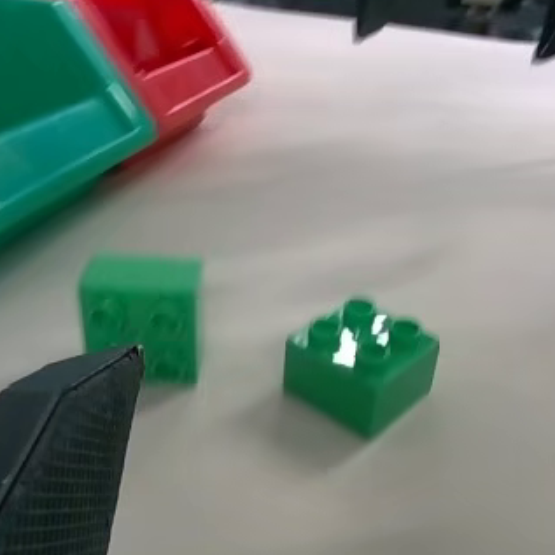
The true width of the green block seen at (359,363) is 40 millimeters.
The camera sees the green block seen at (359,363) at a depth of 183 millimeters.
